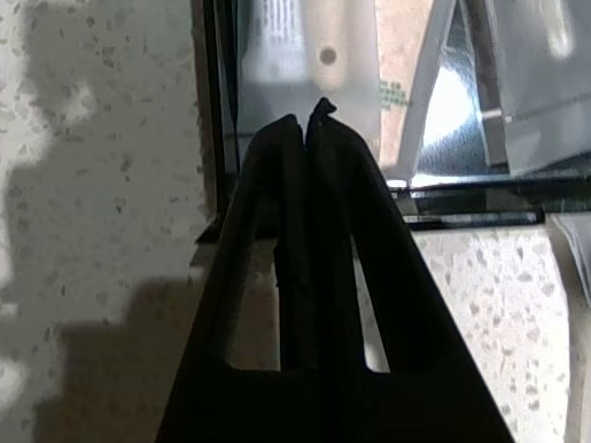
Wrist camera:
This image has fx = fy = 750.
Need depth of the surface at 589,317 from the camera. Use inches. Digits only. 9.5
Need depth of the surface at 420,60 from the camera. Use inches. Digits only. 9.0
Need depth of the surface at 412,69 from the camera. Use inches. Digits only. 9.1
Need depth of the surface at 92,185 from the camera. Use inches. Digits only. 9.4
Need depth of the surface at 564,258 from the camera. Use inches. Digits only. 9.6
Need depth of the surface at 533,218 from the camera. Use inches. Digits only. 8.9
